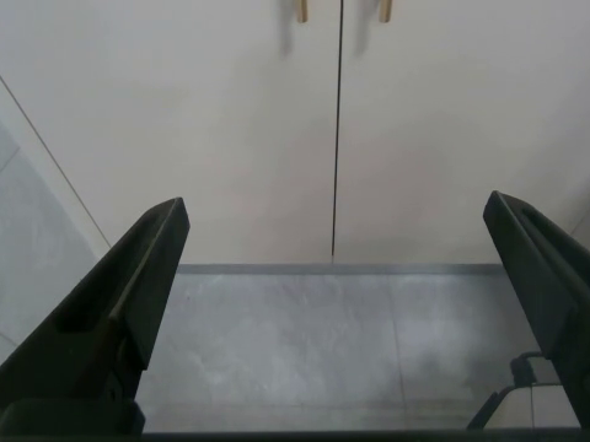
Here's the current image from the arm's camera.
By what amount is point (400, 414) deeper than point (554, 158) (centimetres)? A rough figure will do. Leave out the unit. 17
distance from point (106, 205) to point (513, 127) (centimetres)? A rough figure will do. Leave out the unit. 63
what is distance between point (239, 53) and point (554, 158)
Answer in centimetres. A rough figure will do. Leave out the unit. 46
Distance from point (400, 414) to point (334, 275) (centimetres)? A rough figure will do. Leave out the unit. 32
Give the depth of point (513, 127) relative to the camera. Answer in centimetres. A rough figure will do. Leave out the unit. 51
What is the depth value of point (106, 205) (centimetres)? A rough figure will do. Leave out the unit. 67
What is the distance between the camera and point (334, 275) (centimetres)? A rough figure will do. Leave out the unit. 91
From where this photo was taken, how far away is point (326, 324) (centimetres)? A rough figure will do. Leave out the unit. 84
